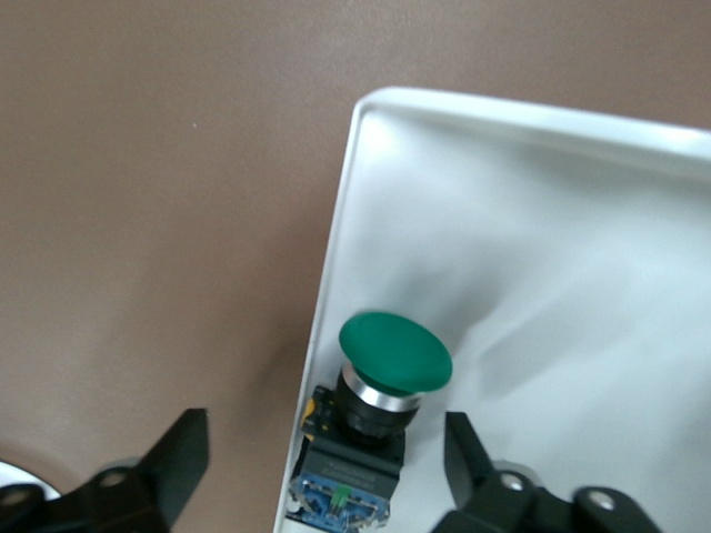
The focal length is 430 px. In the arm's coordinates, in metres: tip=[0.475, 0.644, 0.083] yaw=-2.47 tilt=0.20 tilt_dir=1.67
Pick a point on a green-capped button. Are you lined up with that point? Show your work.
Green-capped button: at (394, 353)
Where the gripper would land: (341, 378)
Error right in the image ≈ 0.024 m
Error up in the image ≈ 0.011 m
Image right, in the arm's axes = (cos(yaw), sin(yaw)) = (cos(-2.47), sin(-2.47)) = (-0.783, -0.622)
Image up, in the arm's axes = (-sin(yaw), cos(yaw)) = (0.622, -0.783)
Move = error right × image right + error up × image up = 0.024 × (-0.783, -0.622) + 0.011 × (0.622, -0.783) = (-0.012, -0.024) m
Target = tip + move = (0.475, 0.644) + (-0.012, -0.024) = (0.463, 0.620) m
Distance to move = √((-0.012)² + (-0.024)²) = 0.027 m
Lined up (within 0.02 m)? 0.027 ≥ 0.02, so no
